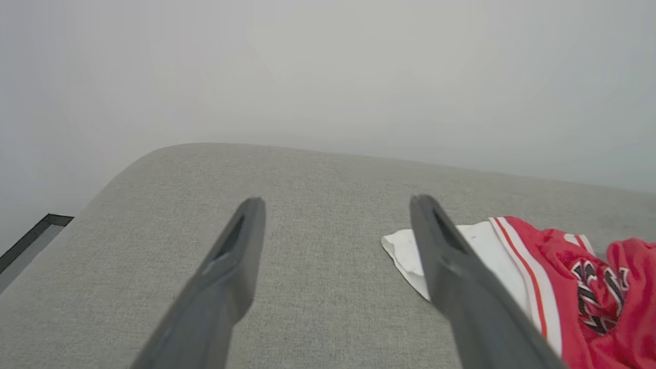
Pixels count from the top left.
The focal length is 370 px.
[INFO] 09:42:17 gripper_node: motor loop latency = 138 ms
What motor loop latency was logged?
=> 138 ms
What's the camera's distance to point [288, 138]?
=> Maybe 64.0cm.
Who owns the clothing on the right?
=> I can't tell from the photo who owns it.
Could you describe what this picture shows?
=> Two dark gripper fingers reach over a grey fabric surface against a pale wall, with a crumpled red and white piece of clothing lying on the right.
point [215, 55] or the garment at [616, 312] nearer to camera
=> The garment at [616, 312].
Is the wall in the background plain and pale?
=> Yes, the wall behind everything is plain and pale.
